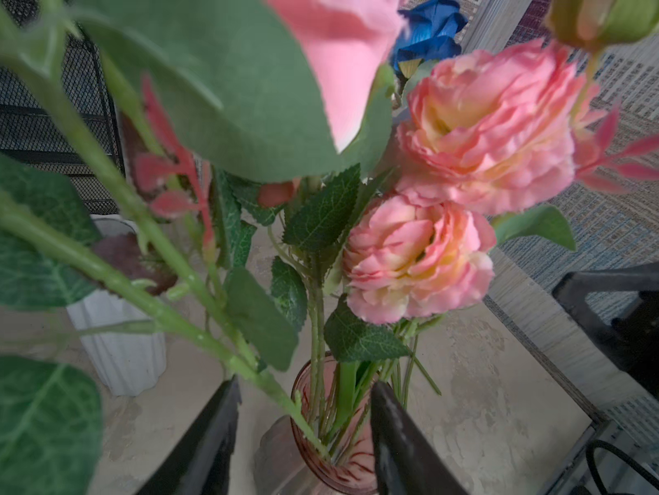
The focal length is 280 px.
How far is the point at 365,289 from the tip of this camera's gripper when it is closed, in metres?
0.047

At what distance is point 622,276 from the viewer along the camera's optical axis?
0.158 meters

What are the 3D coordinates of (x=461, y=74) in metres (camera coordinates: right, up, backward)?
(0.045, 0.057, -0.099)

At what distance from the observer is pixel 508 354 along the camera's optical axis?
0.654 m

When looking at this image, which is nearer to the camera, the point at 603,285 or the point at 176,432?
the point at 603,285

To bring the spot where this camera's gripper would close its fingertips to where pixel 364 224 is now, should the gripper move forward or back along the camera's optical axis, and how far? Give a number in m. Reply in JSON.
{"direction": "forward", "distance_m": 0.020}

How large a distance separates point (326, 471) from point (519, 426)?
0.503 m

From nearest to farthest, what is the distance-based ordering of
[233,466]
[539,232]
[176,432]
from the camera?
[233,466]
[539,232]
[176,432]

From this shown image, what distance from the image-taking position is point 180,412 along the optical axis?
368 millimetres

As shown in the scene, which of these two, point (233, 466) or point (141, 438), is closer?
point (233, 466)

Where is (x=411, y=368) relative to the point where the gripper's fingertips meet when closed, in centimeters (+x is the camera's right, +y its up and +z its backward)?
(15.5, -15.8, -43.3)

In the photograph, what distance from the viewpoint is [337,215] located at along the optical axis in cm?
12.4

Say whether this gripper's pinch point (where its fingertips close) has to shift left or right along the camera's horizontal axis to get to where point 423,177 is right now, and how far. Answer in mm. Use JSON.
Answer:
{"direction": "right", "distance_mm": 45}

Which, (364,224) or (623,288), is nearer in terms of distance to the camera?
(364,224)

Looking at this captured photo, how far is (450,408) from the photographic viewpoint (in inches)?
20.20

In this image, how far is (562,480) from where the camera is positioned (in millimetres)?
501

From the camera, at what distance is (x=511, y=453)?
0.499 m

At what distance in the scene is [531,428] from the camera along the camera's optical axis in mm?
545

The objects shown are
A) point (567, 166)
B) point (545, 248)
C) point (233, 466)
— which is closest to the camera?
point (233, 466)

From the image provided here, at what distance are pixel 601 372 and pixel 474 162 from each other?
2.571 feet

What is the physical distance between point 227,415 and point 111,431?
39.1 cm

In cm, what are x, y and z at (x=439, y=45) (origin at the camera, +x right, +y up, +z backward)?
(7.8, 13.6, -20.4)

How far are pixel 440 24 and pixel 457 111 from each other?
15.0 cm

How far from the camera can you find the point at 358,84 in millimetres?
69

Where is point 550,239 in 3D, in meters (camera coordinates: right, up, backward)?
(0.107, 0.004, -0.146)

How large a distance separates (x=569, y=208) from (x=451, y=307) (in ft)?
2.272

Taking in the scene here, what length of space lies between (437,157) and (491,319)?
73.4 centimetres
